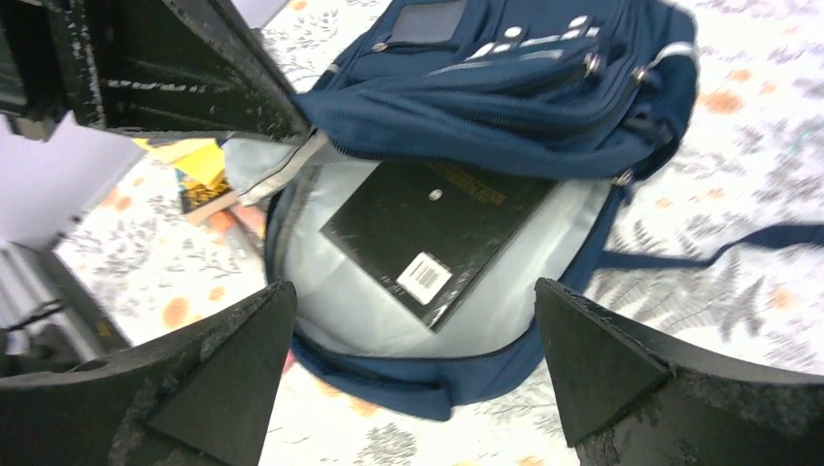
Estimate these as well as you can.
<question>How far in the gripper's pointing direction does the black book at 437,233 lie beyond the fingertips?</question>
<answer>The black book at 437,233: 157 millimetres.</answer>
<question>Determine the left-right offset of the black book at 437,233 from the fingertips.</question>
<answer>Looks like 19 millimetres to the right.</answer>
